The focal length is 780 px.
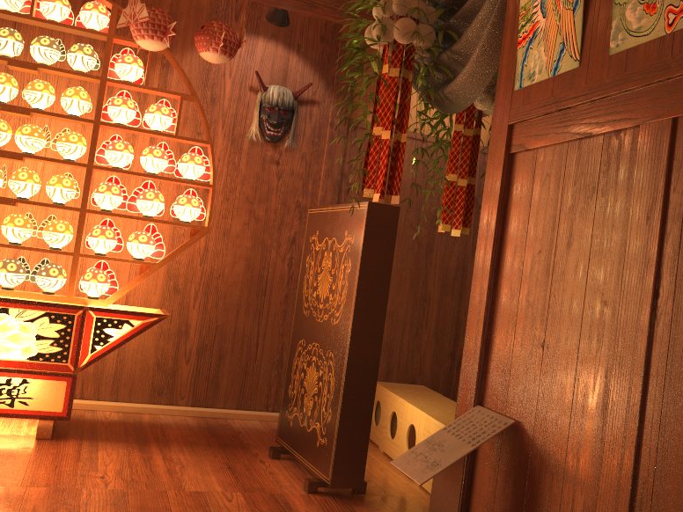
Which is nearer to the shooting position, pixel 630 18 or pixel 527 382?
pixel 630 18

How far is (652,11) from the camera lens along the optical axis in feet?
6.25

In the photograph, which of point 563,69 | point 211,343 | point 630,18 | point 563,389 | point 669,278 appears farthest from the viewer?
point 211,343

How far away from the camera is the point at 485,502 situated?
8.06 feet

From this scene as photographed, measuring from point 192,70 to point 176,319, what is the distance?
1.48m

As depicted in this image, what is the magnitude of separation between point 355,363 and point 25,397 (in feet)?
5.28

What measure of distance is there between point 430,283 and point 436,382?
66cm

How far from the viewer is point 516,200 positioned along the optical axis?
2521 millimetres

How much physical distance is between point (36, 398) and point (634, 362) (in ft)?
9.51

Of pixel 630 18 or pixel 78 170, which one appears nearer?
pixel 630 18

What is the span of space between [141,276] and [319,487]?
1416 millimetres

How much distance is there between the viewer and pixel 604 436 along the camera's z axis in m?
1.91

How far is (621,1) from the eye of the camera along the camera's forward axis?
2031 millimetres

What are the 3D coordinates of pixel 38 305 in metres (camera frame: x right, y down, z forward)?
(-1.41, 0.23, 3.77)

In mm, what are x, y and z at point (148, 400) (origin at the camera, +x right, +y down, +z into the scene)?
(-1116, 840, 4647)

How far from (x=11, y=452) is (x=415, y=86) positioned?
7.84ft

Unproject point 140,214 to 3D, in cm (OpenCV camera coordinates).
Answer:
(-116, -24, 462)

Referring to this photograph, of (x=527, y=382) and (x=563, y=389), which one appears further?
(x=527, y=382)

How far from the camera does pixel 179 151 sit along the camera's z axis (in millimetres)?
4674

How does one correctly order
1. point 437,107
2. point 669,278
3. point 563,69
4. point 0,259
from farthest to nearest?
point 0,259, point 437,107, point 563,69, point 669,278

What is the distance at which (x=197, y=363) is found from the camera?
15.5 feet

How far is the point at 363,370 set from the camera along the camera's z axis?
3280mm

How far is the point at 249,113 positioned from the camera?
4785mm
